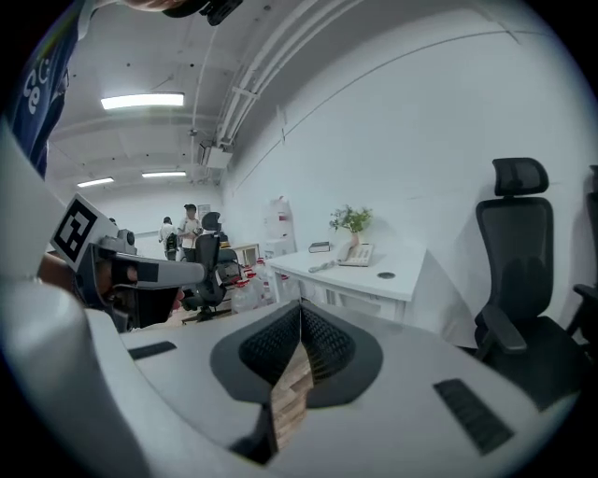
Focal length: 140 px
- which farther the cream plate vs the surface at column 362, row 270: cream plate not visible
- the surface at column 350, row 142/the surface at column 428, row 217 farther from lens: the surface at column 350, row 142
- the surface at column 340, row 284 ↔ the surface at column 401, row 126 distance: 105 cm
- viewer distance to the telephone: 68 cm
